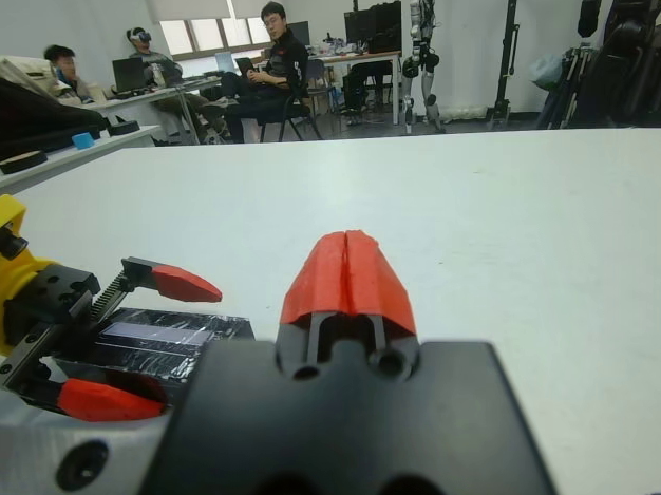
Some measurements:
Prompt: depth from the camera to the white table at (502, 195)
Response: 0.354 metres.

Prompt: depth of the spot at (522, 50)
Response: 2.634 metres.

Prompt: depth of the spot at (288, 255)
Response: 0.308 metres.

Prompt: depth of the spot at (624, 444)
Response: 0.128 metres.

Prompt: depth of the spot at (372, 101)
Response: 3.666 metres.

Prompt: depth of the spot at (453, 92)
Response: 2.977 metres.

